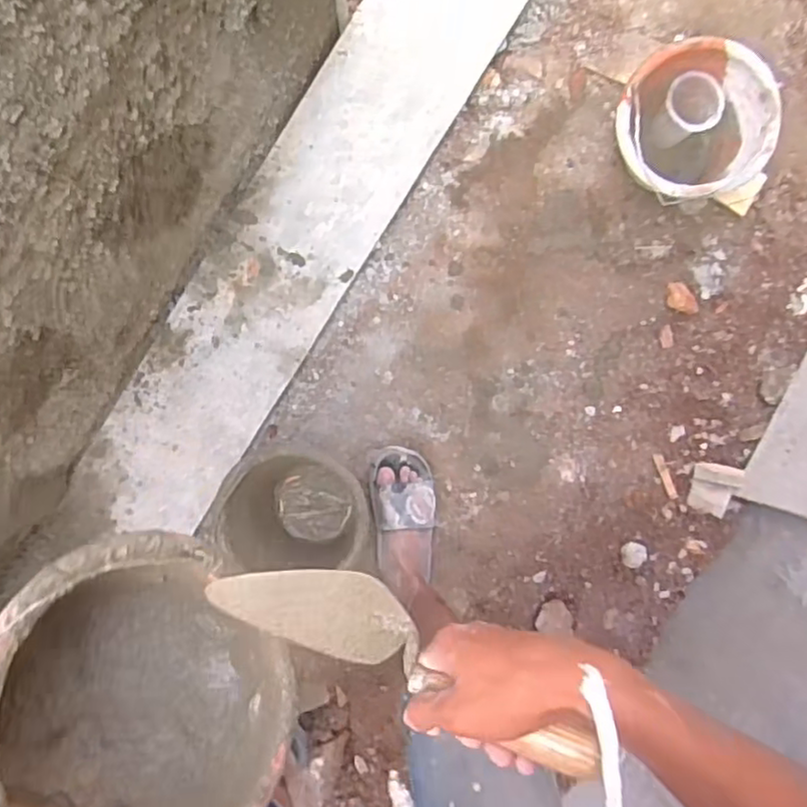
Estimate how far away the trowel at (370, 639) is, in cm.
48.5
